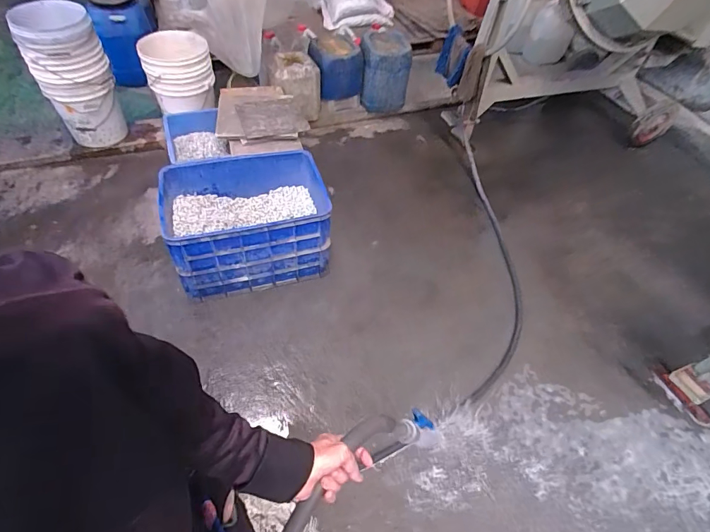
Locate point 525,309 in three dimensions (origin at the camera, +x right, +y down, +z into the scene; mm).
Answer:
(805, 205, 1889)

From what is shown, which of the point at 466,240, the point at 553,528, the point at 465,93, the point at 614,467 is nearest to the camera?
the point at 553,528

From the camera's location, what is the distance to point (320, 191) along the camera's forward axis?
1.900 meters

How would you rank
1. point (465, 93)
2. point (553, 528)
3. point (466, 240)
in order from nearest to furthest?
point (553, 528), point (466, 240), point (465, 93)

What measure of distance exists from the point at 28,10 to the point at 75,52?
0.230 metres

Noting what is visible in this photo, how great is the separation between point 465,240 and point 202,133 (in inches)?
60.01

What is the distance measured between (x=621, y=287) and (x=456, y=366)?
1.301 meters

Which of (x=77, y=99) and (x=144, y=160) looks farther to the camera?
(x=144, y=160)

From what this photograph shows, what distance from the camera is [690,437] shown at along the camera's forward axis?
5.049ft

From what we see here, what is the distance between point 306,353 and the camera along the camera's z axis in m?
1.646

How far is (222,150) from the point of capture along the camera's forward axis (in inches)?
83.02

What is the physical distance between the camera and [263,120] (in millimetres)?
2047

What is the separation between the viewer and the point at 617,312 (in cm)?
206.0

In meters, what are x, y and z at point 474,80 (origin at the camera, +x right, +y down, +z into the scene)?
(0.712, -1.106, 2.379)

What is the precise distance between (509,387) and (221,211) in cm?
144.2

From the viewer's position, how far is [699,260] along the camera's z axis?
2.079m

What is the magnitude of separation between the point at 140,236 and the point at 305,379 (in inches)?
45.49

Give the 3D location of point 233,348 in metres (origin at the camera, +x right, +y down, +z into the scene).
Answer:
(-0.498, 0.339, 1.636)

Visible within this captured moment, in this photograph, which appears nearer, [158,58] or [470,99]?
[158,58]

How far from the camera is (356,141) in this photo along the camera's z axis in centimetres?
272.0

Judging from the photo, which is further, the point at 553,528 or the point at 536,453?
the point at 536,453

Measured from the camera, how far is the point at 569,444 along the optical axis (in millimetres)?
1472

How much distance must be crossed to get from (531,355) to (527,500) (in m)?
0.586
